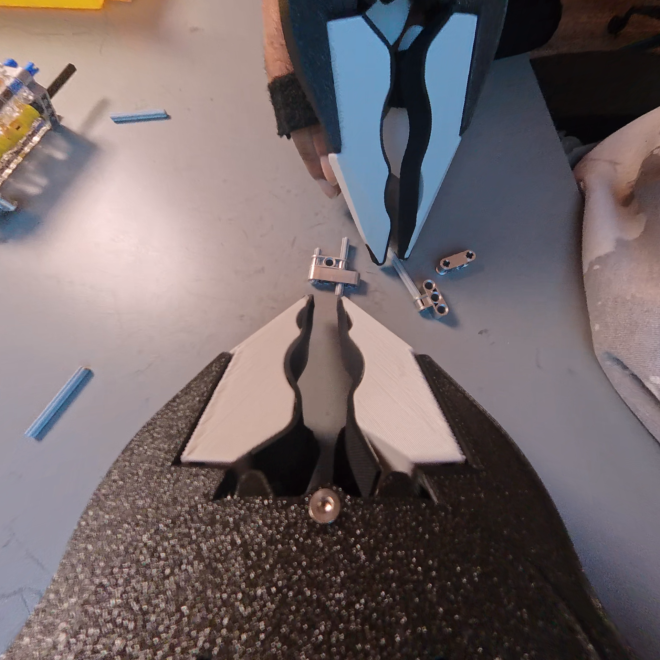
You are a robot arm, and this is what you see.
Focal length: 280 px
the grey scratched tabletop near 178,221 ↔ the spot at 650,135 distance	34cm
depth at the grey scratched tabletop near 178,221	18cm
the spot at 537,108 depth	22cm
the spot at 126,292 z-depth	17cm
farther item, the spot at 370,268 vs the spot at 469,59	the spot at 370,268
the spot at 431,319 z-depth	17cm
